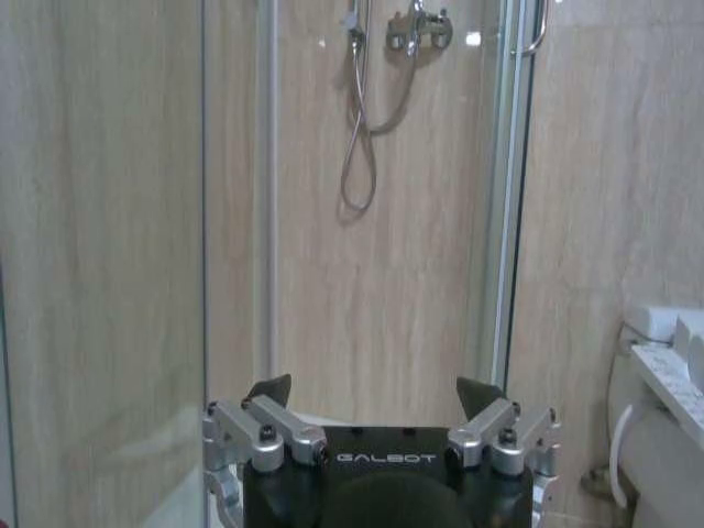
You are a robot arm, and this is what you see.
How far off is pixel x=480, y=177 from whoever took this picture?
Around 1095 millimetres.
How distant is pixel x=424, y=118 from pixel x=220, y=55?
Around 607 millimetres.
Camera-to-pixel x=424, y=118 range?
Around 1115 millimetres.
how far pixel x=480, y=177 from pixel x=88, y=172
Around 973 millimetres.
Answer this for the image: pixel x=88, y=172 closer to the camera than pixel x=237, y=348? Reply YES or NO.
YES.
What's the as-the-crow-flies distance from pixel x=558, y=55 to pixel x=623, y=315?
Around 602 millimetres.
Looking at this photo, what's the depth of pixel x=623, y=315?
Around 1038 millimetres.
